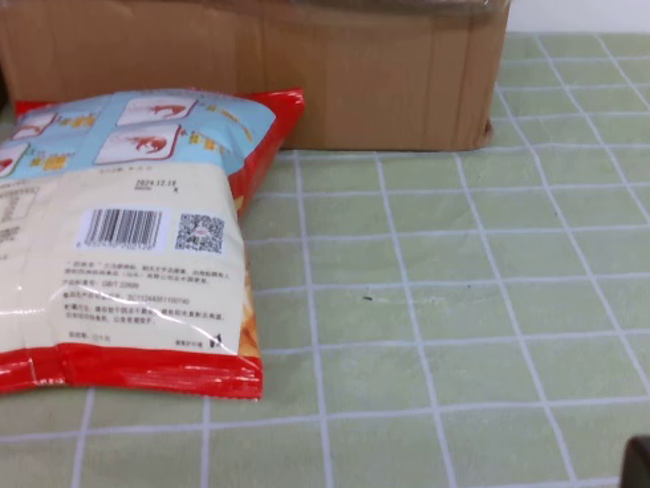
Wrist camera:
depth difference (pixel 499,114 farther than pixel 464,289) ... 13.5cm
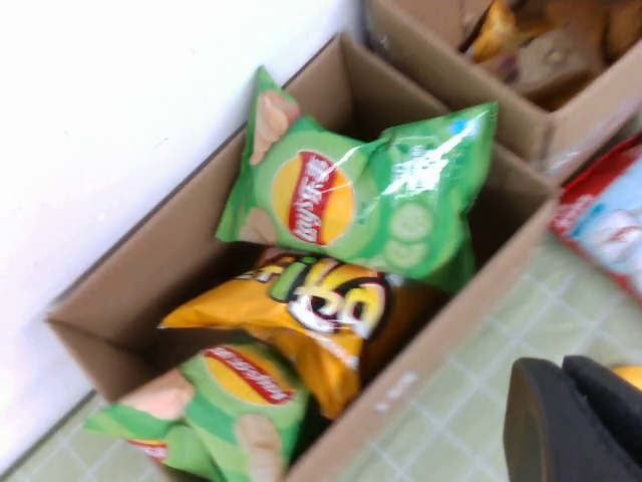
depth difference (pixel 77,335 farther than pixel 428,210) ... 6.2cm
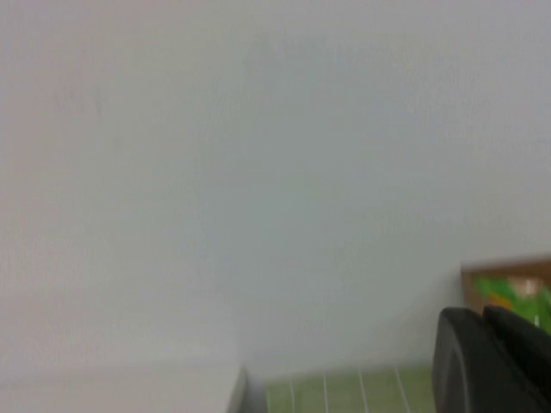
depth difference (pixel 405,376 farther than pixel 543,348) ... 59.6cm
